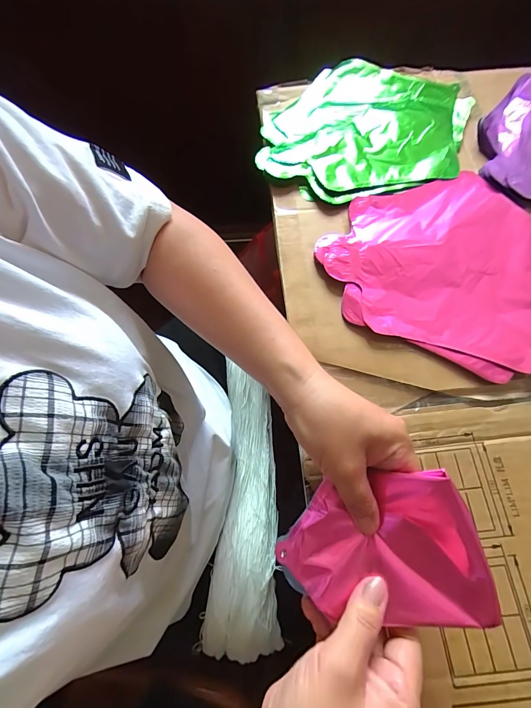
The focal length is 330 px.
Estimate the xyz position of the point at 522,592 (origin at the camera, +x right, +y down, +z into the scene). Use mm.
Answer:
(200, 185, 267)

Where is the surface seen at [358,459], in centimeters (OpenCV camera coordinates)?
(6.2, 7.0, 22.6)

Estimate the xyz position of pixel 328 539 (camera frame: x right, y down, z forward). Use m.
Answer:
(0.046, 0.134, 0.248)

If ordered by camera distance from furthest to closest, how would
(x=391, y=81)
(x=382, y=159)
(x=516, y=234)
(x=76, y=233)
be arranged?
(x=391, y=81), (x=382, y=159), (x=516, y=234), (x=76, y=233)

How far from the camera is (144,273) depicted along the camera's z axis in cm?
30.1

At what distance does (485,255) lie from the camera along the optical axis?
36.4 centimetres

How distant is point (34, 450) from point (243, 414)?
345 mm

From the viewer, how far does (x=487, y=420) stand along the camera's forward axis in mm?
310

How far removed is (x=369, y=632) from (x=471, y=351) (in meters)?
0.25

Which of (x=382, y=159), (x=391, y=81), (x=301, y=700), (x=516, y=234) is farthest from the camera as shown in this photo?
(x=391, y=81)

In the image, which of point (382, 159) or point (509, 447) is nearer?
point (509, 447)

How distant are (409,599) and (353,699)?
6.6 centimetres

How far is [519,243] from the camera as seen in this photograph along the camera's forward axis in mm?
371

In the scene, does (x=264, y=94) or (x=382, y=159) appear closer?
(x=382, y=159)

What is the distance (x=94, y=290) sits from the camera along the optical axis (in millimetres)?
254

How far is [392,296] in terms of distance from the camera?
1.133ft

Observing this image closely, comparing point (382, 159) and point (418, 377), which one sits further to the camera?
point (382, 159)

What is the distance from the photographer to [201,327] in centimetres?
28.6

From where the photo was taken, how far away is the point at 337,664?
19.1cm

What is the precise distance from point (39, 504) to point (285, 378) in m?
0.15

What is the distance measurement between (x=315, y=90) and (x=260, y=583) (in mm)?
673

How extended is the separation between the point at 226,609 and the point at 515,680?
0.942 ft

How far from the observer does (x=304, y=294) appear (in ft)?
1.16
